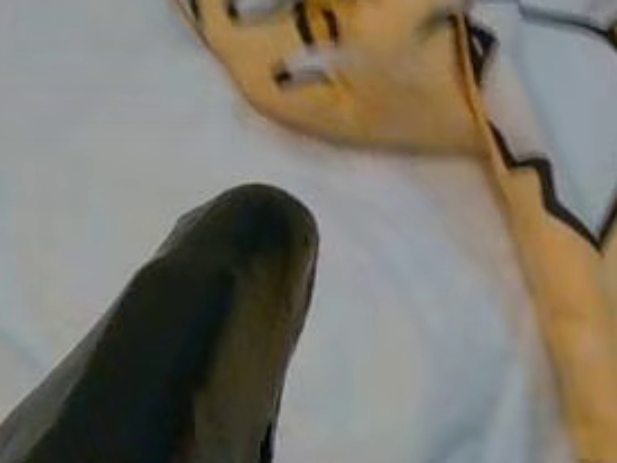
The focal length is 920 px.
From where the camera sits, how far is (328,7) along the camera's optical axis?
410 millimetres

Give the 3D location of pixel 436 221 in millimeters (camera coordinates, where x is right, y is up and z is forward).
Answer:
(50, 4, 352)

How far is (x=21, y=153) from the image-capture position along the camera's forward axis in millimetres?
374

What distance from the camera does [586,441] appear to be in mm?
304

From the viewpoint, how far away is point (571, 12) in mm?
376

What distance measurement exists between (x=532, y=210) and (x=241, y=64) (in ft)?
0.495

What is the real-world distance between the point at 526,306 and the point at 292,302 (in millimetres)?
241

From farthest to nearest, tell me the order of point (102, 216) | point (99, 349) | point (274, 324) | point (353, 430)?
point (102, 216) > point (353, 430) > point (274, 324) > point (99, 349)

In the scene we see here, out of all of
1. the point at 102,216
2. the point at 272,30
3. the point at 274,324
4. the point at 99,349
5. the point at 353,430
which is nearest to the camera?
the point at 99,349

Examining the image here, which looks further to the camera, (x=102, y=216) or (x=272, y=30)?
(x=272, y=30)

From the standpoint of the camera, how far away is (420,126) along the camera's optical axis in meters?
0.367

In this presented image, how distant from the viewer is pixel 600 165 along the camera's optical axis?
1.130 feet

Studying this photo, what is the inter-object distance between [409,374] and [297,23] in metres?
0.176

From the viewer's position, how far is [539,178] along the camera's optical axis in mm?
334

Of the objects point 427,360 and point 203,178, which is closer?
point 427,360

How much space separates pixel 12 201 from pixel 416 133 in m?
0.155

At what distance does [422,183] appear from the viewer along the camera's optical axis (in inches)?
14.39

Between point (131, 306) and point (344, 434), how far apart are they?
0.748 ft

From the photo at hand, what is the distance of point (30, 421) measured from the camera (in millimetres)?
71

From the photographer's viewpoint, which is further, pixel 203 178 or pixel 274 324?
pixel 203 178

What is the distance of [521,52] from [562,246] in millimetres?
87

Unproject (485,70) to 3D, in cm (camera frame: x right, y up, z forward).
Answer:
(7.1, 6.4, 35.5)

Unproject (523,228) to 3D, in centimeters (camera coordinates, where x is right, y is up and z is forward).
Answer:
(8.1, 0.1, 33.3)
